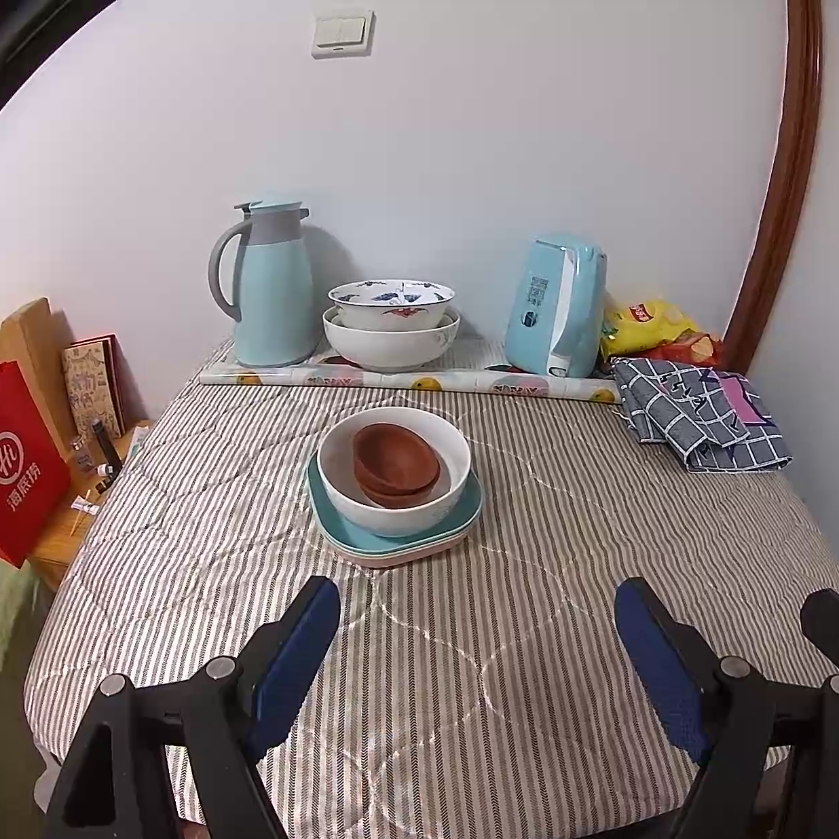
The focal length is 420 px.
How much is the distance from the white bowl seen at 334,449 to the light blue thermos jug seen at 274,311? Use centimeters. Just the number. 31.2
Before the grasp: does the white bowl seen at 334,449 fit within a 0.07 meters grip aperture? no
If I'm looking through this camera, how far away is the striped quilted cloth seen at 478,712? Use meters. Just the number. 0.249
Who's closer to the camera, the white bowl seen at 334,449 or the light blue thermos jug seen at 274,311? white bowl
